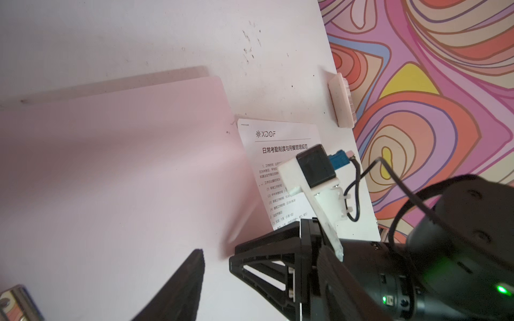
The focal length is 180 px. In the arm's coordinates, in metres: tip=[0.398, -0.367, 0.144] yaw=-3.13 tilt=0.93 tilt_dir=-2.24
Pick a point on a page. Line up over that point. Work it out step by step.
Page: at (273, 141)
Going straight down, the gripper lands at: (178, 230)
Offset right in the picture: about 0.141 m
Offset up in the picture: about 0.117 m
Picture right, in the arm's axes = (cos(yaw), sin(yaw)) = (cos(-3.13), sin(-3.13)) = (-1.000, -0.012)
Picture up, in the arm's axes = (-sin(yaw), cos(yaw)) = (0.012, -1.000)
Move = offset right * picture right + offset up * picture up = 0.141 * (-1.000, -0.012) + 0.117 * (0.012, -1.000) = (-0.140, -0.119) m
Target = tip + move = (0.398, -0.367) + (-0.140, -0.119) = (0.258, -0.486) m
Distance to move = sqrt((-0.140)^2 + (-0.119)^2) = 0.184 m
Lined up already (within 0.02 m)? 0.184 >= 0.02, so no
